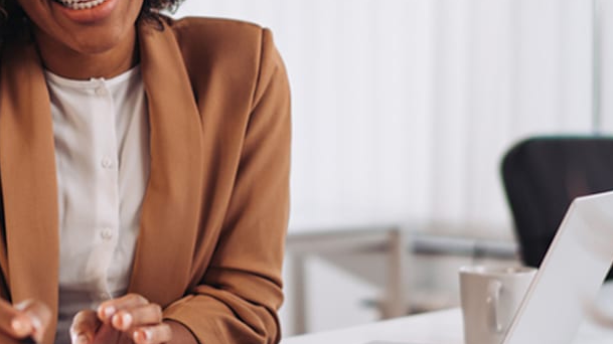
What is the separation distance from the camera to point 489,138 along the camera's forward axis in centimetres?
333

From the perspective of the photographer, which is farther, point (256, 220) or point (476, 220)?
point (476, 220)

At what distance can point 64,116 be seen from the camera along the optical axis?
4.64 ft

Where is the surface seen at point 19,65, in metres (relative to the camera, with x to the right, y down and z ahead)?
(-0.34, -0.13, 1.36)

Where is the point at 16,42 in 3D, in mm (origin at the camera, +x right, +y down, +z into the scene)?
(-357, -159, 1411)

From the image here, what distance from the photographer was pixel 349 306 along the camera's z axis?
12.2 ft

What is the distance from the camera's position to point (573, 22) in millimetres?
3158

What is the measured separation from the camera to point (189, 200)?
4.45ft

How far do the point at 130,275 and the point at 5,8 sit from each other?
0.36 m

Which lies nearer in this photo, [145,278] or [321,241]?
[145,278]

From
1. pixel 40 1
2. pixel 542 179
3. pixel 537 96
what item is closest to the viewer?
pixel 40 1

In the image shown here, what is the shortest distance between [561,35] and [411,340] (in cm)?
191

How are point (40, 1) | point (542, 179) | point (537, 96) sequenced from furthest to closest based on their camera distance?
point (537, 96), point (542, 179), point (40, 1)

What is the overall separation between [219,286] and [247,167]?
0.15 metres

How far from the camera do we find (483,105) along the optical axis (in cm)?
332

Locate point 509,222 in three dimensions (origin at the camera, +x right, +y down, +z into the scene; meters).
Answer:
(0.57, 0.14, 3.31)

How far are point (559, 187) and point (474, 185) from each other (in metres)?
1.12

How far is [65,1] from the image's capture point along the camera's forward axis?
1328 mm

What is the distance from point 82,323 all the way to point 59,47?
1.52 ft

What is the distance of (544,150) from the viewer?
2.26 m

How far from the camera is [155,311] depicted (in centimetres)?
114

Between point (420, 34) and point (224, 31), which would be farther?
point (420, 34)

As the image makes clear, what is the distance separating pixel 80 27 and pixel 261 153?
0.87 feet
